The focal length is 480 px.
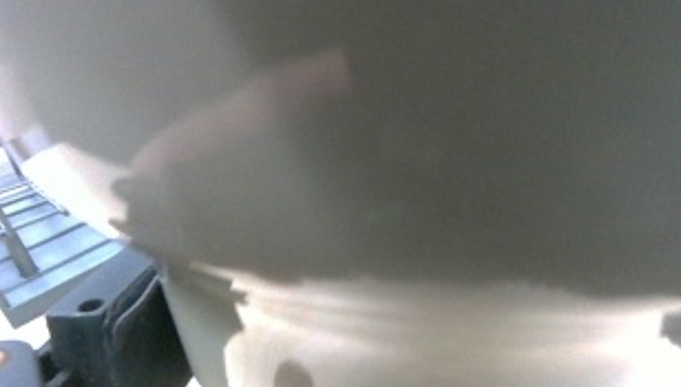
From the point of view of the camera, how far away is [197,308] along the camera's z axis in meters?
0.070

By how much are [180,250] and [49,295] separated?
0.258 m

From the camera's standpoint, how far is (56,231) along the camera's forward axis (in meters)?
0.303

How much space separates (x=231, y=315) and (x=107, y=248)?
10.31 inches

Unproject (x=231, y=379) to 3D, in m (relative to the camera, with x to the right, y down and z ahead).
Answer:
(-0.016, 0.028, 0.073)

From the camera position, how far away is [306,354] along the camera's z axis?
0.203ft

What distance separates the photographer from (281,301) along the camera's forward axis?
0.194 feet

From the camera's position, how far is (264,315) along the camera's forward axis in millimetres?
63

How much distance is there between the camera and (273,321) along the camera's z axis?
0.063 meters

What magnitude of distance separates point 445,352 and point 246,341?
0.027 m

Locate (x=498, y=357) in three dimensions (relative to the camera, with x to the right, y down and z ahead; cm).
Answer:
(1.9, 2.0, 5.6)

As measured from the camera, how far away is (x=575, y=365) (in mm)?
56

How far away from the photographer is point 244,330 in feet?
0.217

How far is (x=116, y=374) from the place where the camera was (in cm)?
6.9

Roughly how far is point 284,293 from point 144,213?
0.062 ft

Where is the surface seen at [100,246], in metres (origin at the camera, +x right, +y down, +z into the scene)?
(-0.142, 0.032, 0.299)
